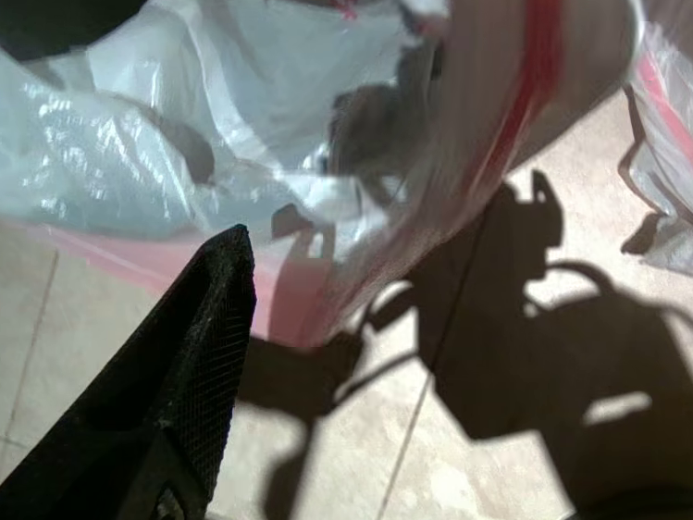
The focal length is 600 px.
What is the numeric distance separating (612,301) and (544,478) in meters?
0.15

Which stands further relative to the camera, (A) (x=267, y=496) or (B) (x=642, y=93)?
(A) (x=267, y=496)

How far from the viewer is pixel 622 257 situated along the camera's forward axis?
0.42 metres

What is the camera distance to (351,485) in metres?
0.47

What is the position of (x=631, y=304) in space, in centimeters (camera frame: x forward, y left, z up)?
(41.6, -21.2, -3.4)

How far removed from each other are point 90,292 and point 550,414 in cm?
37.4

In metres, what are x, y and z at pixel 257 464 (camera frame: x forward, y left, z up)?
(0.486, 0.069, -0.163)

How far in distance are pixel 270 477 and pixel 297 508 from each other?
0.107 ft

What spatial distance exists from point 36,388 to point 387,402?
28.7 cm

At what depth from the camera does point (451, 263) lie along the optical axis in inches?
17.43

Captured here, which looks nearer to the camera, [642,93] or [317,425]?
[642,93]

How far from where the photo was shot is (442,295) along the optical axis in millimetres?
445

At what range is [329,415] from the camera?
0.47 metres

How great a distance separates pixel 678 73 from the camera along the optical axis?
0.37 metres

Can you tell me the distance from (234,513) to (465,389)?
214mm

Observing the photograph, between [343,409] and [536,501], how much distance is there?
16.6 centimetres

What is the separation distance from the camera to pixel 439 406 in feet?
1.48

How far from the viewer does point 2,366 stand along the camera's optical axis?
527 mm

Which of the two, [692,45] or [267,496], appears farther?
[267,496]

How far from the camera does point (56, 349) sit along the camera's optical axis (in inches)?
20.32

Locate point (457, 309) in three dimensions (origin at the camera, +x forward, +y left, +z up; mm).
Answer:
(444, -85, -38)
